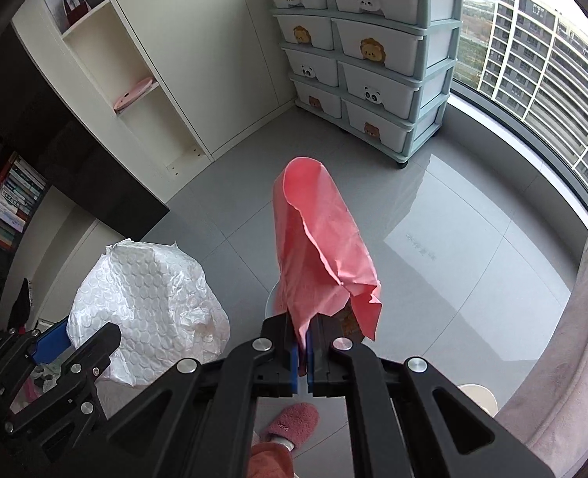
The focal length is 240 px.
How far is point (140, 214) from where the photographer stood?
947 millimetres

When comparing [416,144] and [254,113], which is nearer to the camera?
[416,144]

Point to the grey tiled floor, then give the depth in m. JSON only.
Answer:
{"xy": [437, 236], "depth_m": 0.747}

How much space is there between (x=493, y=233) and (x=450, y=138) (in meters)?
0.506

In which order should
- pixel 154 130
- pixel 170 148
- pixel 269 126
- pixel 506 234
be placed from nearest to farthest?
pixel 506 234
pixel 154 130
pixel 170 148
pixel 269 126

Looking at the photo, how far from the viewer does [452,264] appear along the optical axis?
696mm

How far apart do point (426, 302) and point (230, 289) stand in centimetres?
67.2

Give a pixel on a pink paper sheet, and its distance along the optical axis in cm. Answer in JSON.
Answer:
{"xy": [319, 252], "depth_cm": 10.5}

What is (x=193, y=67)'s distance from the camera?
70.6 cm

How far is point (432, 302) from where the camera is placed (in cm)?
66.5

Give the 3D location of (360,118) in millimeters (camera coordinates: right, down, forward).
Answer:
(263, -482, 852)

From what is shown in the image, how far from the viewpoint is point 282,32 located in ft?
2.416

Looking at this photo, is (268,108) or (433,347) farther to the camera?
(268,108)

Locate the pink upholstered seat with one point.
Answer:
(573, 330)

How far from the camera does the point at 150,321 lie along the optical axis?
121 mm

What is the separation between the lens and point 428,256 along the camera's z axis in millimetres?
728

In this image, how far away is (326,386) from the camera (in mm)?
65

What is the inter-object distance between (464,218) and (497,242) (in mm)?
172

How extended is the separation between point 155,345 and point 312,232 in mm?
111

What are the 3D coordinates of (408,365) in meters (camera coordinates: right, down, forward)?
(0.037, 0.041, 0.064)
